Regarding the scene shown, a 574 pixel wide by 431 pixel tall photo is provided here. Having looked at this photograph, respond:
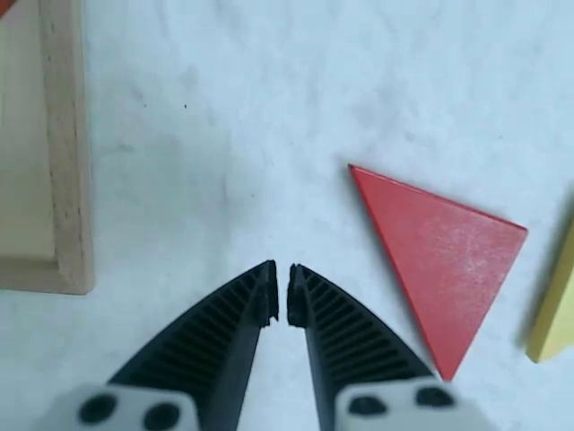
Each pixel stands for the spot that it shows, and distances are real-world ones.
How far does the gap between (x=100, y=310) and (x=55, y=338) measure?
0.076 feet

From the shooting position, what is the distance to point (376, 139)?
143 millimetres

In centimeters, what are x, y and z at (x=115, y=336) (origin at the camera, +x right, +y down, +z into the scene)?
(-7.2, 4.8, 16.2)

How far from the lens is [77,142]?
0.14m

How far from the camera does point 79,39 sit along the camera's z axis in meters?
0.13

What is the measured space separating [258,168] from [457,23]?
82 millimetres

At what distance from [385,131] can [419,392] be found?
9.1cm

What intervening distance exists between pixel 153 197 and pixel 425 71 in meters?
0.10

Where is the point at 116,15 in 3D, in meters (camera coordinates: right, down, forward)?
(-0.059, -0.066, 0.133)

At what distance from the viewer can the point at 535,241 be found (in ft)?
0.50

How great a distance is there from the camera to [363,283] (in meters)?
0.16

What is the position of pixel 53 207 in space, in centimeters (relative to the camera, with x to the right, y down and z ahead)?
(-8.8, -0.3, 14.7)

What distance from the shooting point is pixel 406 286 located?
0.487 feet

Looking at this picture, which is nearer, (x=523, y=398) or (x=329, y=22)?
(x=329, y=22)

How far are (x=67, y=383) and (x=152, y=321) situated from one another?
0.05 meters

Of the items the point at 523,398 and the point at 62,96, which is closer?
the point at 62,96

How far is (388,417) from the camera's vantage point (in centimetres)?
7.2

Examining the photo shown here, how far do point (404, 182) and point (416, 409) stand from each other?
0.289 ft

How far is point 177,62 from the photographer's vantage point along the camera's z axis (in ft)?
0.45

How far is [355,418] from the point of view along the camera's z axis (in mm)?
72
